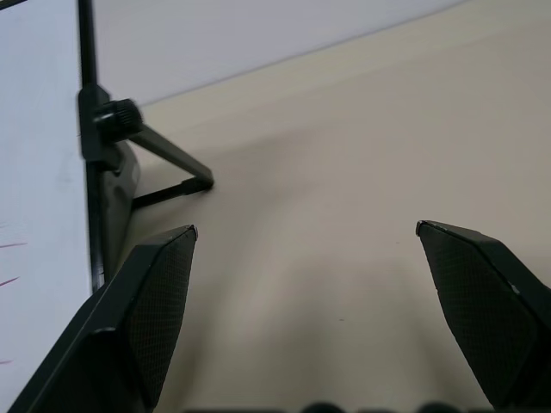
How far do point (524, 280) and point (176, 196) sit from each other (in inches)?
9.11

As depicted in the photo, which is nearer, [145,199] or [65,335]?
[65,335]

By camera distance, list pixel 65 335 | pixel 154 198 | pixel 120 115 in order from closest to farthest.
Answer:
1. pixel 65 335
2. pixel 120 115
3. pixel 154 198

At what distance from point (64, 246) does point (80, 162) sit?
32 mm

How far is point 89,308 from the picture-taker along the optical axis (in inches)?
2.45

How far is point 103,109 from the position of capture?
0.392ft

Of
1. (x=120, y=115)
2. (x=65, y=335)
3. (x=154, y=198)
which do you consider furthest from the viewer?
(x=154, y=198)

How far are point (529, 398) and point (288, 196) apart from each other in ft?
0.551

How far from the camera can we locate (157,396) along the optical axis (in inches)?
2.78

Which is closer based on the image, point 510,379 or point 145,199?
point 510,379

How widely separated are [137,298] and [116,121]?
7.9cm

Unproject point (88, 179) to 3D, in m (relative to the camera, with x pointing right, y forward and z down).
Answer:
(-0.065, 0.120, -0.010)

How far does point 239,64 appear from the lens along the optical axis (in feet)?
1.434

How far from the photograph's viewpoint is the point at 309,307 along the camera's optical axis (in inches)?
6.04

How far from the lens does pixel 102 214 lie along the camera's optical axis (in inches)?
4.77

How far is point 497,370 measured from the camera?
6.8cm

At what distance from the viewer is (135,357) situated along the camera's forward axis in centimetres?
6.2

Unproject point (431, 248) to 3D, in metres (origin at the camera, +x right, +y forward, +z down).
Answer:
(0.046, 0.097, 0.012)

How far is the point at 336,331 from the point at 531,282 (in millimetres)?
89

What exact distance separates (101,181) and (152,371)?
80mm

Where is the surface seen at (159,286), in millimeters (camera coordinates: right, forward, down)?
(-24, 73, 17)

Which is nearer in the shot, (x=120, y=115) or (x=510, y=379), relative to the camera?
(x=510, y=379)

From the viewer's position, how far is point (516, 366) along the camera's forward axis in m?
0.063
